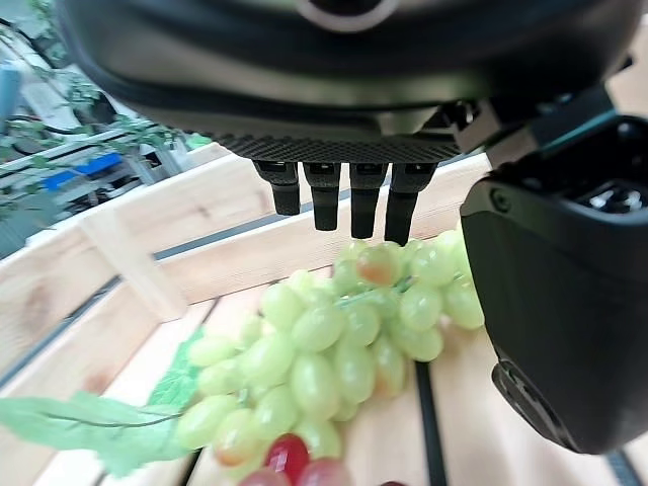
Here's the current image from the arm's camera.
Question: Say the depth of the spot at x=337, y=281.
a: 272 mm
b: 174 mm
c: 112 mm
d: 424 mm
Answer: b

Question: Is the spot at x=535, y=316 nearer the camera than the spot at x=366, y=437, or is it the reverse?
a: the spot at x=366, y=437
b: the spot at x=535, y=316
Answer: b

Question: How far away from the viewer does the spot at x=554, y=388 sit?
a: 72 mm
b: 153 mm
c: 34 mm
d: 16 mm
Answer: a

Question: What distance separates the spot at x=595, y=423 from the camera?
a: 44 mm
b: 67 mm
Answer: b

